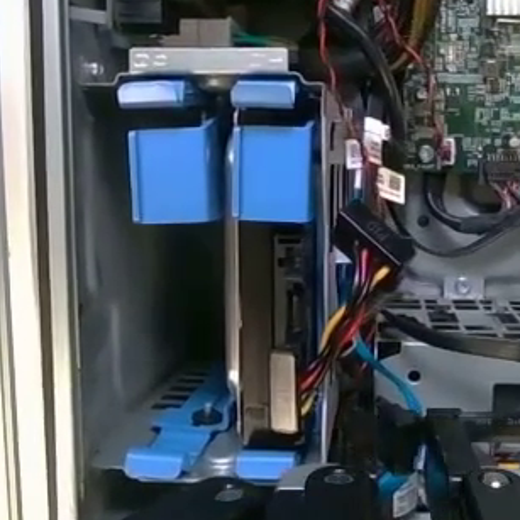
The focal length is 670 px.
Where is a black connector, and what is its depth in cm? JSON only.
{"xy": [358, 229], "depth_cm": 18.4}
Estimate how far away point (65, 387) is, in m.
0.185
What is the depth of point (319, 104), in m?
0.188
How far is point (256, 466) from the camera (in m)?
0.186
